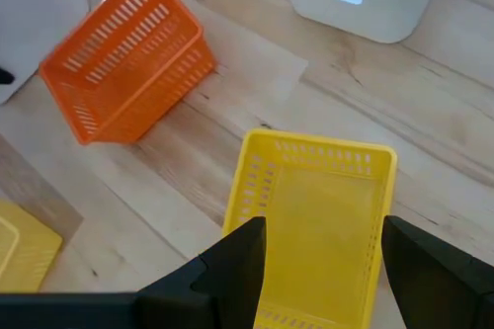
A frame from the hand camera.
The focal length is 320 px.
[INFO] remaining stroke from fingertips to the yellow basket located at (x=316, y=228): 15 cm.
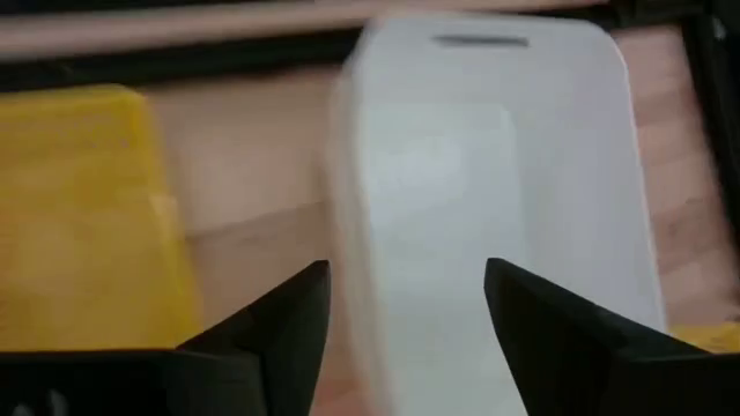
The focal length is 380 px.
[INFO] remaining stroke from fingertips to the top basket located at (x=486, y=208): 18 cm.
